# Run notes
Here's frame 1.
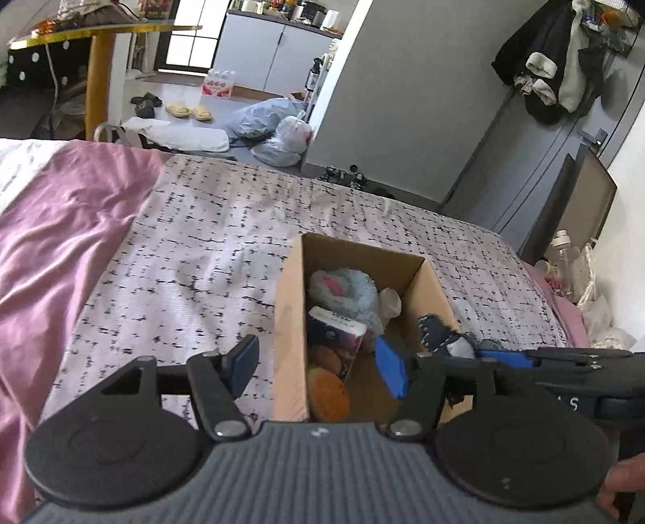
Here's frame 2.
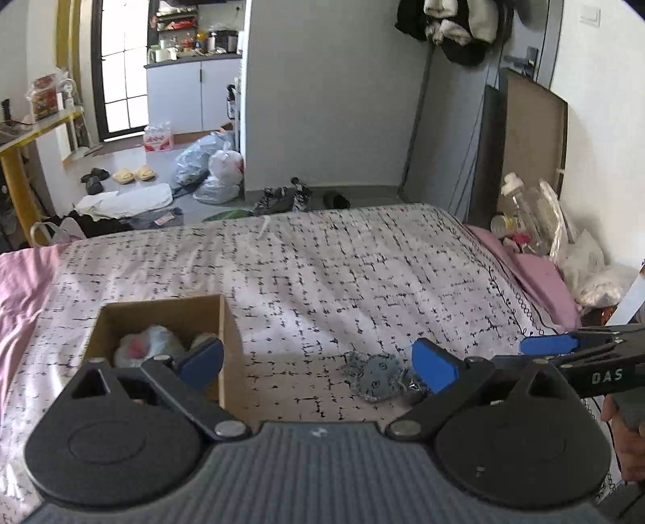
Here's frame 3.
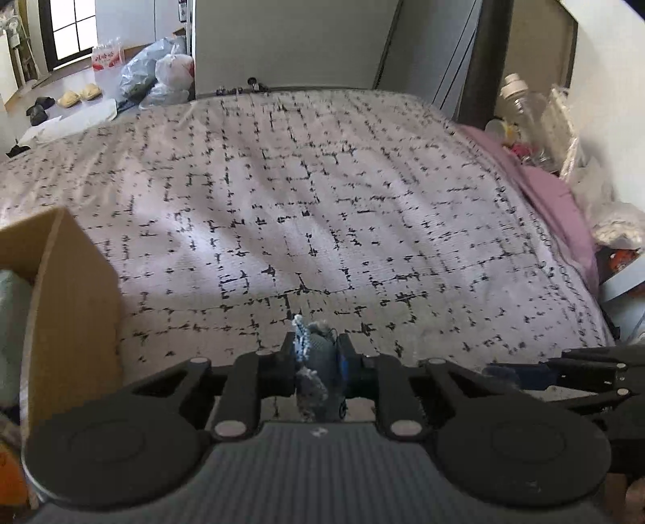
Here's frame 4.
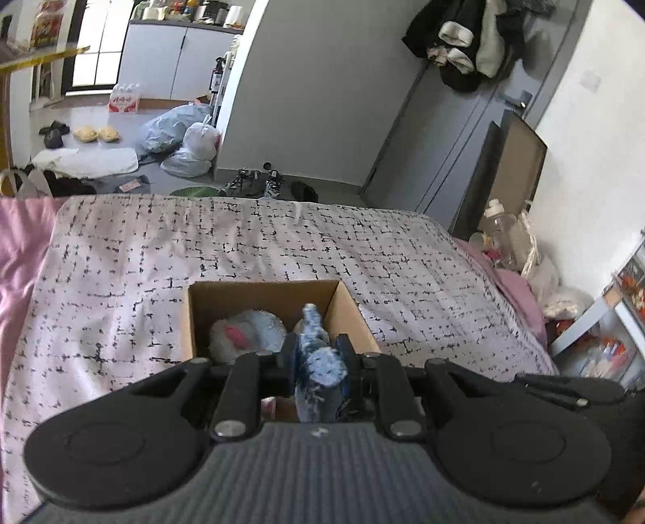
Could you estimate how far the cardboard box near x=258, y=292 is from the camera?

About 28.2 centimeters

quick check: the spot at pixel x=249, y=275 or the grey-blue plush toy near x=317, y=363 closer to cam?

The grey-blue plush toy near x=317, y=363

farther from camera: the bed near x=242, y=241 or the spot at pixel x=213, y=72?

The spot at pixel x=213, y=72

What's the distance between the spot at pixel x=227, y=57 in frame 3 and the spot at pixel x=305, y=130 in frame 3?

About 109.3 centimeters

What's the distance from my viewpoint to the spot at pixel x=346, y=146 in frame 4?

About 162.6 centimeters

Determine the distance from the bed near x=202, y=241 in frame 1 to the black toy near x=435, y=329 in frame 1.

About 32.2 centimeters

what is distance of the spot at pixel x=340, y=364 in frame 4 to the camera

About 11.4 centimeters

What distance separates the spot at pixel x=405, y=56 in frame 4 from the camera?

About 126.7 centimeters

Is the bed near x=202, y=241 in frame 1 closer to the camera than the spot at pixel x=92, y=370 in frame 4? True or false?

False

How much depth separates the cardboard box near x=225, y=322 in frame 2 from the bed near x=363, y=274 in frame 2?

About 22.5 centimeters

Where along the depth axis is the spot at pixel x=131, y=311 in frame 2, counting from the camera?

About 28.9 centimeters

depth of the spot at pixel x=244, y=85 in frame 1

About 220.5 centimeters

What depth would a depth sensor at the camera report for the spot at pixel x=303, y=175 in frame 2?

About 158.2 centimeters

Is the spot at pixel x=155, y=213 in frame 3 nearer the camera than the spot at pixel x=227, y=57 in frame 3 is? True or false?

True

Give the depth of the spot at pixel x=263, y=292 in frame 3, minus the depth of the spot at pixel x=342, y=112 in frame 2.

-115.5 centimeters

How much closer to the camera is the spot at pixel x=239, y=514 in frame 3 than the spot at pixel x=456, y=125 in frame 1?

139.2 centimeters

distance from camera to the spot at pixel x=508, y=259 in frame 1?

About 66.1 centimeters

